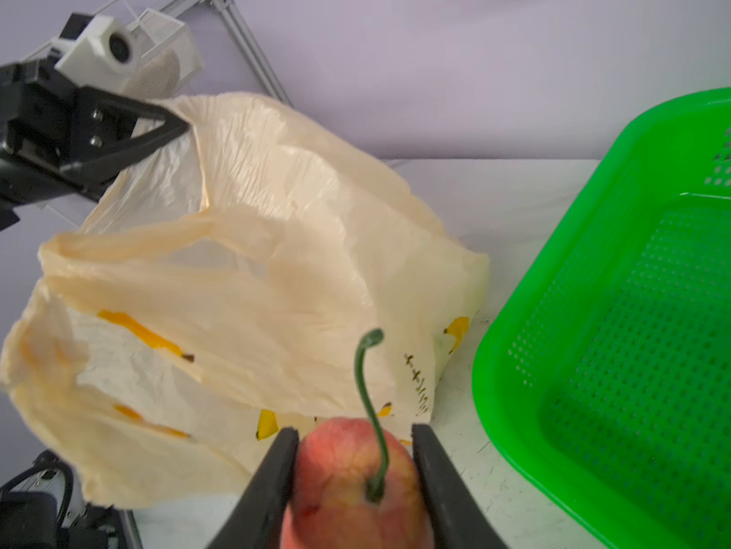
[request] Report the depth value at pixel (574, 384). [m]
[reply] 0.296 metres
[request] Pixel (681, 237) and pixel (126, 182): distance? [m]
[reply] 0.506 metres
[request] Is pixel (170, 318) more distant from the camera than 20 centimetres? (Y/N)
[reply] N
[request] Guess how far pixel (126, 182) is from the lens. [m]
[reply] 0.213 metres
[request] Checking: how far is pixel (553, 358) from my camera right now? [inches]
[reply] 11.6 inches
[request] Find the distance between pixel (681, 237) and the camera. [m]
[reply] 0.325 metres
